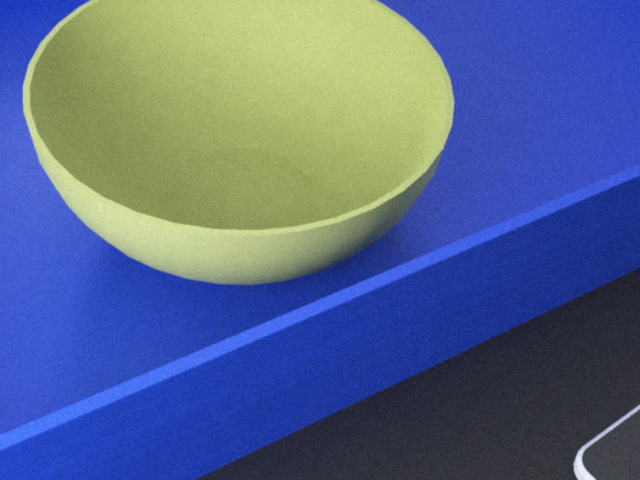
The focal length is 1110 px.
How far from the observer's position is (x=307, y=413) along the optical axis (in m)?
0.473

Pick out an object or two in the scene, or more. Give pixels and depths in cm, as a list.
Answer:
- bowl (238,129): 59.9 cm

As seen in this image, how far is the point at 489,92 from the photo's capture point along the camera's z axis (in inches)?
25.52

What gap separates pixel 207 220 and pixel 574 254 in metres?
0.180

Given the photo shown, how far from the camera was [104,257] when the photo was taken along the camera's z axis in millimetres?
538

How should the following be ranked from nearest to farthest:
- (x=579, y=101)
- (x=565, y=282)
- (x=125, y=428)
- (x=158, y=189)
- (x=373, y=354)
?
(x=125, y=428), (x=373, y=354), (x=565, y=282), (x=158, y=189), (x=579, y=101)

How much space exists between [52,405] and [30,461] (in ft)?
0.289

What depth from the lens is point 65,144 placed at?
21.04 inches

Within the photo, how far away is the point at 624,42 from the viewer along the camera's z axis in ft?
2.272

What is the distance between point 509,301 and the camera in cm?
50.7

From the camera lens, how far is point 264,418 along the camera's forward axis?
0.457 metres

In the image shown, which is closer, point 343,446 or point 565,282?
point 343,446

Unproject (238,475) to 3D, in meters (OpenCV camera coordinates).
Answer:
(-0.034, 0.098, 0.461)

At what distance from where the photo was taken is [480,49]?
677 millimetres

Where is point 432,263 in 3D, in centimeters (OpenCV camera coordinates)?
(4.6, 1.0, 44.9)

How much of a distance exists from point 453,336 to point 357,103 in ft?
0.492

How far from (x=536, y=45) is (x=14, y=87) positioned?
314 millimetres

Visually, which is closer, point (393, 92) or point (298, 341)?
point (298, 341)
